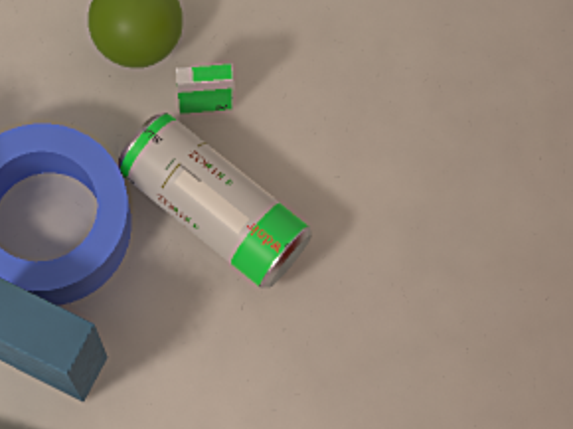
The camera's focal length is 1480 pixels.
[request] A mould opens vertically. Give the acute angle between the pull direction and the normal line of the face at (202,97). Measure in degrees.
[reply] Approximately 90 deg
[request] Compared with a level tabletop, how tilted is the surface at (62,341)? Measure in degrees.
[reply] Approximately 0 deg
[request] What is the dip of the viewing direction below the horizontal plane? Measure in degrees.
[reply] Approximately 74 deg
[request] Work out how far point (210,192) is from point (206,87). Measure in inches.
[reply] Approximately 3 inches
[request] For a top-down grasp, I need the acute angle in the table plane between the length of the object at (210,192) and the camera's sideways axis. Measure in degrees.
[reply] Approximately 39 deg
